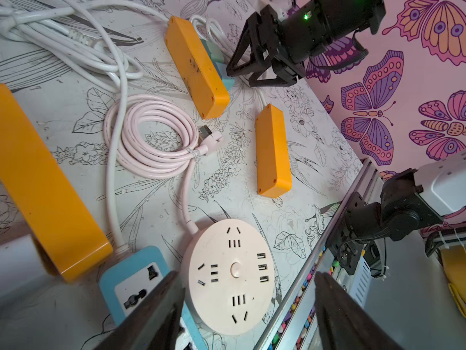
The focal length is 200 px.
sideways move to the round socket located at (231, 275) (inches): left: 0.8
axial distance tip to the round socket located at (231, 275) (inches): 3.2
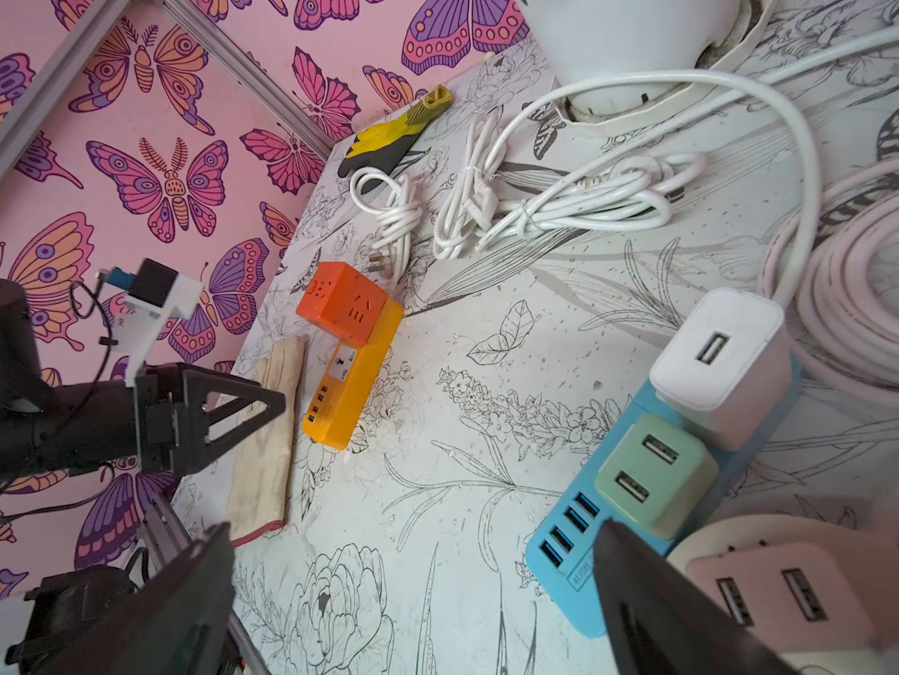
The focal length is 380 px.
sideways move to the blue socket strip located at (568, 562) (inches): right: 3.2
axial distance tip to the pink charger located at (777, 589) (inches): 0.4
